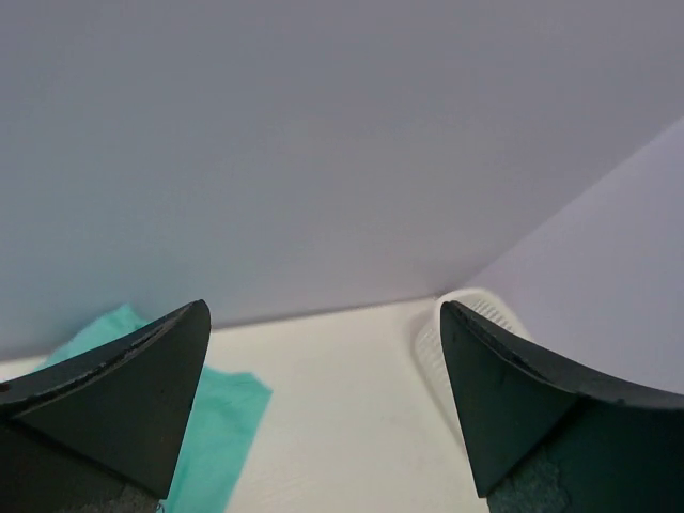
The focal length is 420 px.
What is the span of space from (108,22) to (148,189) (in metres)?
0.114

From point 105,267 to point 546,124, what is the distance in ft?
1.401

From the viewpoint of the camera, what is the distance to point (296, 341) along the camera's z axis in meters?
0.549

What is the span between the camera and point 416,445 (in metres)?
0.559

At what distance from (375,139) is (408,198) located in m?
0.123

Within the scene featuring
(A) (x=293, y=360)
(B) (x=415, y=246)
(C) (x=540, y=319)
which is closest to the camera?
(A) (x=293, y=360)

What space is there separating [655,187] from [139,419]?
28.96 inches

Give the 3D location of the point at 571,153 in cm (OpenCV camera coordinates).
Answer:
(28.4, -13.2, 51.1)

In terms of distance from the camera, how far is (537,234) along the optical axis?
74.1 cm

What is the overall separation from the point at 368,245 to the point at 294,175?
19.2cm

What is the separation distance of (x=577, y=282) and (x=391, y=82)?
0.579 m

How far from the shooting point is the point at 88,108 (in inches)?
8.12

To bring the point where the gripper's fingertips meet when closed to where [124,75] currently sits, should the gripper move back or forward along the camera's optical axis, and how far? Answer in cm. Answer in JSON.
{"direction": "forward", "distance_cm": 5.0}

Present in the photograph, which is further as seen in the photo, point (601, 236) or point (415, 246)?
point (601, 236)

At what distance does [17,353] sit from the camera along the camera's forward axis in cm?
36.6

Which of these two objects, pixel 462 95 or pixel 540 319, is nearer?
pixel 462 95

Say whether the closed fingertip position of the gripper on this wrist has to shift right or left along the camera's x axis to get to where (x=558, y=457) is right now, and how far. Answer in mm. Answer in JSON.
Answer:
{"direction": "right", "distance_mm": 42}

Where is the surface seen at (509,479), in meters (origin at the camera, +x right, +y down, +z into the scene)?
(0.037, 0.047, 0.090)

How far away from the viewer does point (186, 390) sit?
0.127m

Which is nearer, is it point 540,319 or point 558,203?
point 558,203

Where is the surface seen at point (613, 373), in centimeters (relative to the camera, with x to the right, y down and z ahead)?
(44.2, 18.1, 67.0)

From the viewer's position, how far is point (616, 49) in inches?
13.93

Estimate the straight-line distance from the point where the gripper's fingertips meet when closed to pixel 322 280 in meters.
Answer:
0.383

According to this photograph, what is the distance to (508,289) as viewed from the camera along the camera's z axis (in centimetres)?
79.1

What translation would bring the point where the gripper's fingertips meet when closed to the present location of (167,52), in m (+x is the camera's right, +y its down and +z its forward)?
(-0.077, -0.116, 0.049)

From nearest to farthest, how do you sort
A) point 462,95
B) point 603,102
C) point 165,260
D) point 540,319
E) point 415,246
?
point 462,95 < point 165,260 < point 603,102 < point 415,246 < point 540,319

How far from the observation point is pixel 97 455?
3.18 inches
